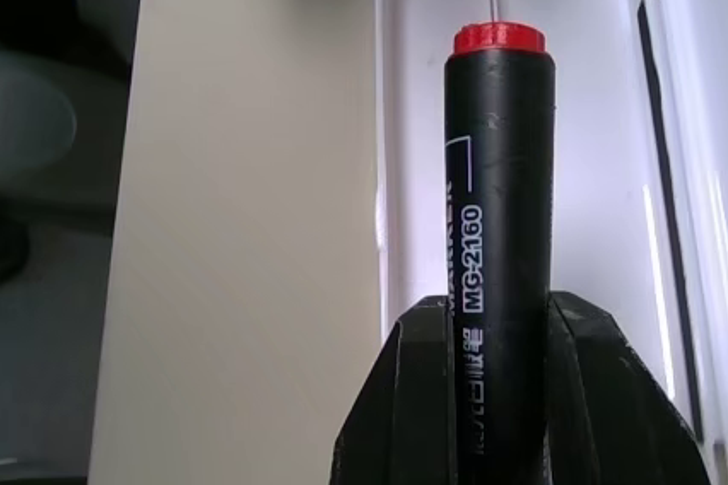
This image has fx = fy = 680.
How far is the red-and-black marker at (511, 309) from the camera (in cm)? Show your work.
Actual size ≈ 1.6 cm
Opposite edges: (450, 309), (546, 309)
Size in pixels = 546 − 450 = 96 px
Depth = focal length × actual size ÷ size in pixels = 680 × 1.6 ÷ 96 = 11.3 cm
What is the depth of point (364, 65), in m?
0.220
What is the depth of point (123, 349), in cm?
20.2
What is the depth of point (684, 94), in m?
0.196
